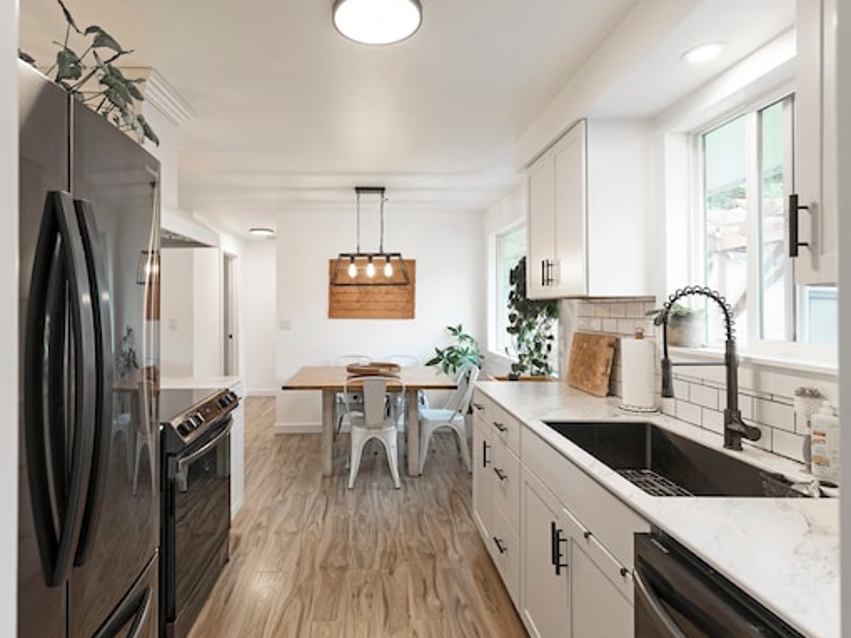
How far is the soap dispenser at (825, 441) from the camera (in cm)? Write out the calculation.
Opposite edges: (825, 406), (825, 482)
True size ≈ 20.1 cm
Size in the image = 482 - 406 = 76 px
Focal length ≈ 490 px
Distance = focal length × true size / size in the image = 490 × 20.1 / 76 = 129.6 cm
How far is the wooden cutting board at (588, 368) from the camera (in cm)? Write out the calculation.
Opposite edges: (596, 331), (587, 393)
True size ≈ 34.1 cm
Size in the image = √((596 - 587)² + (393 - 331)²) = 63 px
Distance = focal length × true size / size in the image = 490 × 34.1 / 63 = 265.2 cm
